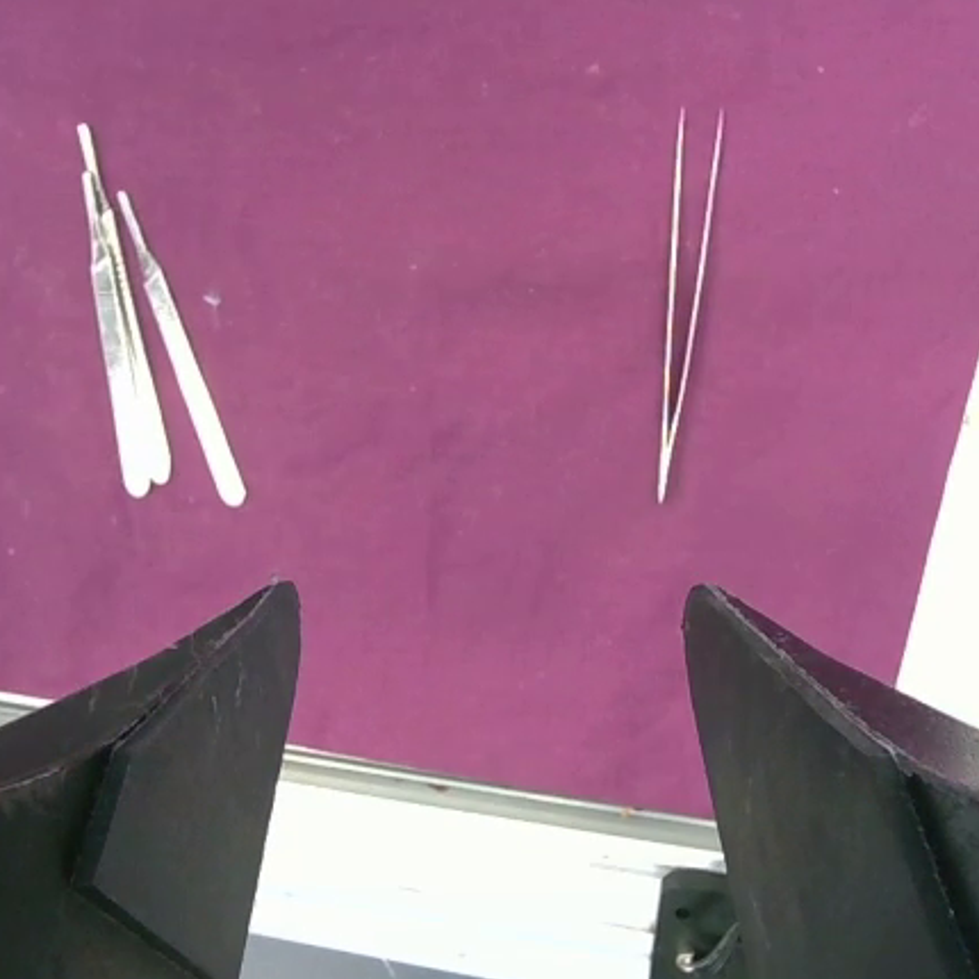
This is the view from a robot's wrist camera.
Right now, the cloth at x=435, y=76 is 0.214m from the gripper tips.
